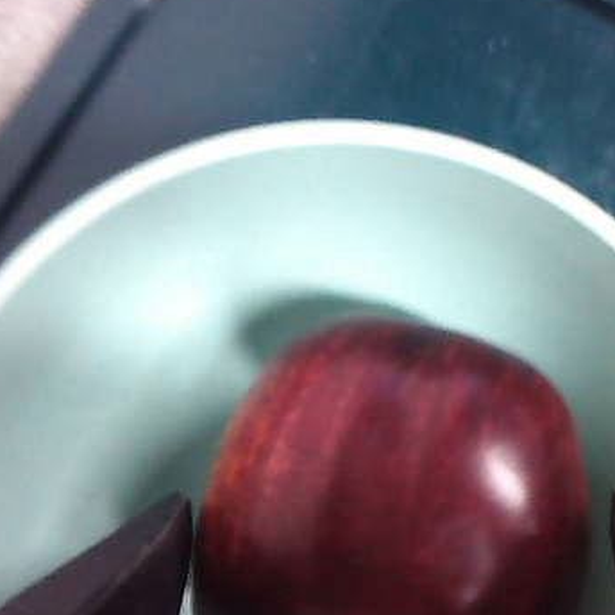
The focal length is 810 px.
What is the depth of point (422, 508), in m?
0.104
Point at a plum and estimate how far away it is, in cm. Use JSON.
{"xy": [395, 522], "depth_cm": 10.4}
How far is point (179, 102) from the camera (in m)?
0.188
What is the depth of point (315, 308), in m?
0.170
